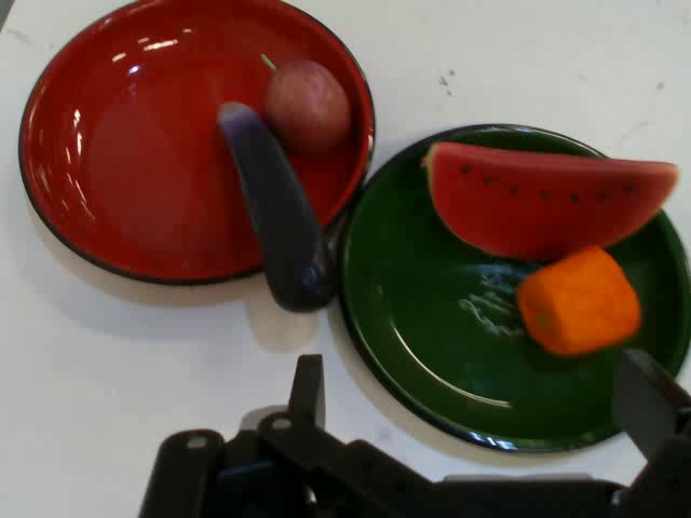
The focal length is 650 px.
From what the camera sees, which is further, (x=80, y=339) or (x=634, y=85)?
(x=634, y=85)

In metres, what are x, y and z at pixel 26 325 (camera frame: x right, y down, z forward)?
(-0.209, 0.044, 0.431)

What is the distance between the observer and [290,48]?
0.506 meters

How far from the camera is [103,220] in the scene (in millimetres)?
454

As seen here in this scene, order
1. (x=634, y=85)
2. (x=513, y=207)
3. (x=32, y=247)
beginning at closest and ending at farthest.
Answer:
(x=513, y=207) → (x=32, y=247) → (x=634, y=85)

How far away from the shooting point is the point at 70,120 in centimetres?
47.6

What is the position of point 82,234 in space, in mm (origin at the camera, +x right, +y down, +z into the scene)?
(-173, -15, 432)

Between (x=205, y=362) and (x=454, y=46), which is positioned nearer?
(x=205, y=362)

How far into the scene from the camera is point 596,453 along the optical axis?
1.305 ft

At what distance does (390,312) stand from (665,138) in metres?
0.251

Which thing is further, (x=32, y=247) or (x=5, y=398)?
(x=32, y=247)

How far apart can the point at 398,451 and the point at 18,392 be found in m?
0.240

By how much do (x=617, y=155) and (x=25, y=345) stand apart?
1.415 feet

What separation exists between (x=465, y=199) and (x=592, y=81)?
187 millimetres

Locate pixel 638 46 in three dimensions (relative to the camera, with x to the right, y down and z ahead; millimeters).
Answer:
(234, -169, 527)

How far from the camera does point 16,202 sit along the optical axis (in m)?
0.468

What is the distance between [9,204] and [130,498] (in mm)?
226

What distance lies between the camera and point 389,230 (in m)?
0.453

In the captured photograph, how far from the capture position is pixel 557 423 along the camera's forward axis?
39.6 centimetres

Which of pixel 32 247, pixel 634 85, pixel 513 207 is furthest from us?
pixel 634 85

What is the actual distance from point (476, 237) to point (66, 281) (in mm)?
277

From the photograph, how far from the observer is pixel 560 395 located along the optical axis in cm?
40.8

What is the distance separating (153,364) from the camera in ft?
1.378
